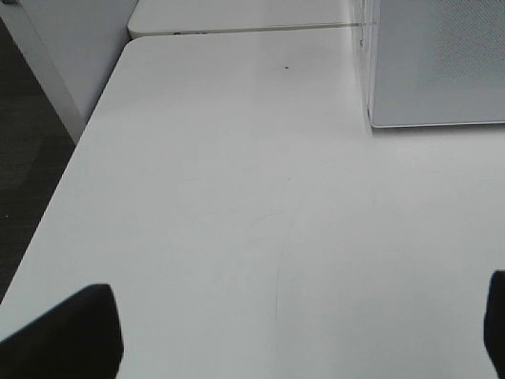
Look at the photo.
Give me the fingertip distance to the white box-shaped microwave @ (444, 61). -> 40.1 centimeters
